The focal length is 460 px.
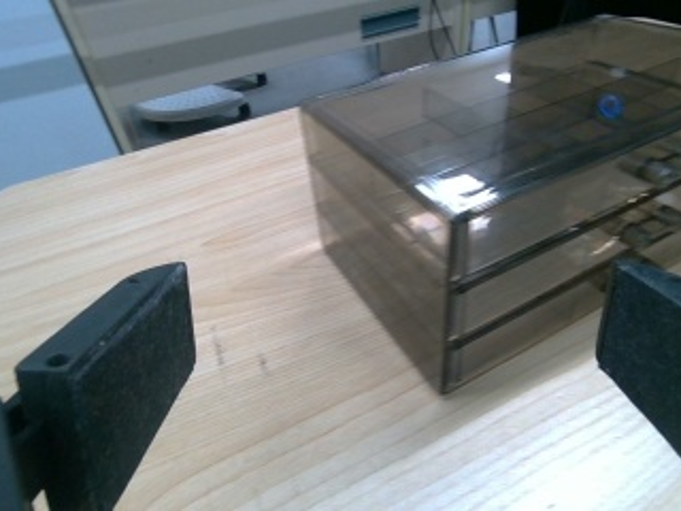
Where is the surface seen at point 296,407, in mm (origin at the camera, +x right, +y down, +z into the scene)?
(-21, 73, 222)

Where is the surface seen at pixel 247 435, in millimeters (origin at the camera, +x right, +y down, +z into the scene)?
(-43, 83, 213)

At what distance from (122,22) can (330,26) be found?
598mm

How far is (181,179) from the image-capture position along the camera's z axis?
0.40 m

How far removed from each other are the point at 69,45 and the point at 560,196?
126.7 centimetres

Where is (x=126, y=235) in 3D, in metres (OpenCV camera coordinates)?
(-0.159, -0.015, 0.343)

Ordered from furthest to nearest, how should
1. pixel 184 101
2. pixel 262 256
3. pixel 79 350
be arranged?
pixel 184 101 → pixel 262 256 → pixel 79 350

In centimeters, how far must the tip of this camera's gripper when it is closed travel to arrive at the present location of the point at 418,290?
8.8

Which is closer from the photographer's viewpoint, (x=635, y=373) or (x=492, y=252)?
(x=635, y=373)

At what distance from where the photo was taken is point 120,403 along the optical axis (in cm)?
6.9

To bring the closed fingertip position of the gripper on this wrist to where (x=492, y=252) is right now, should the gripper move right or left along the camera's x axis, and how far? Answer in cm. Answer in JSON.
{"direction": "right", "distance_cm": 4.7}

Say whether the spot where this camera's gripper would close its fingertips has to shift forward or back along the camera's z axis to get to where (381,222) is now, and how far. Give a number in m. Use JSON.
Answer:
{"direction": "forward", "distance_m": 0.092}

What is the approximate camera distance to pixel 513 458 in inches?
7.65

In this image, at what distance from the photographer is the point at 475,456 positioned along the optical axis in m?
0.20

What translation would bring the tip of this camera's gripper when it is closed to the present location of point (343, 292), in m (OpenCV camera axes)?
(-0.009, 0.015, 0.165)

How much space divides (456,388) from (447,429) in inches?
0.82

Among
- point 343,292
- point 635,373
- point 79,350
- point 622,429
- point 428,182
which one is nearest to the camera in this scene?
point 79,350

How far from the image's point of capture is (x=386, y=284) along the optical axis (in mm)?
228

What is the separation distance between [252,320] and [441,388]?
114 mm

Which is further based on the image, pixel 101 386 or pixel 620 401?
pixel 620 401

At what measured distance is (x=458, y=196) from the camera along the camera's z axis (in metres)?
0.16

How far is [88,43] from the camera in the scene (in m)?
1.14

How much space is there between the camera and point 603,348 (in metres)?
0.09

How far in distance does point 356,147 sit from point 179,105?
179.2cm

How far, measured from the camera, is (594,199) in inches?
7.38

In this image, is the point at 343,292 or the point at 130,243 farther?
the point at 130,243

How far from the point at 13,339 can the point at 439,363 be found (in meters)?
0.25
